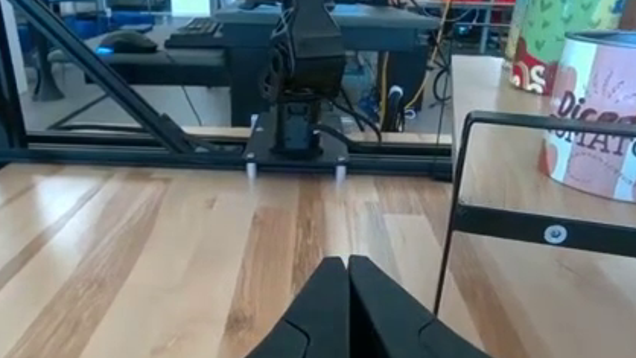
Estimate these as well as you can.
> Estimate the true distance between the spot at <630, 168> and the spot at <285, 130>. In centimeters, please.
43.6 centimeters
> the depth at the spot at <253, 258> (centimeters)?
42.2 centimeters
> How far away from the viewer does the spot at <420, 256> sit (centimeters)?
43.6 centimeters
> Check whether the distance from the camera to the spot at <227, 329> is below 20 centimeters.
nope
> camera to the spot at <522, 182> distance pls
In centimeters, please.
21.1 centimeters
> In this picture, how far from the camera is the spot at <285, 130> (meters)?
0.593 meters
